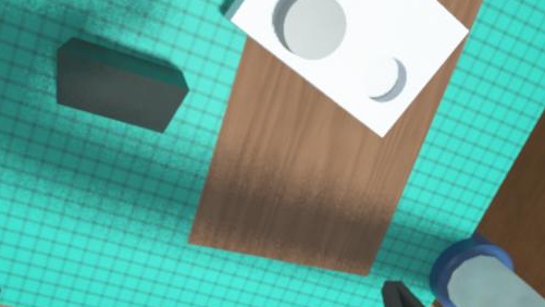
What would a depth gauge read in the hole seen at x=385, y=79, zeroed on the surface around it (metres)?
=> approximately 0.016 m
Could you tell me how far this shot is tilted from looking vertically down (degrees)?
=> approximately 23°
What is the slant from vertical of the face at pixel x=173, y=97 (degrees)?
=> approximately 35°
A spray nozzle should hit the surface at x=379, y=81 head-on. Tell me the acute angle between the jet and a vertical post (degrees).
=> approximately 0°
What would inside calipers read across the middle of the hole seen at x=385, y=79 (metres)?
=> approximately 0.040 m
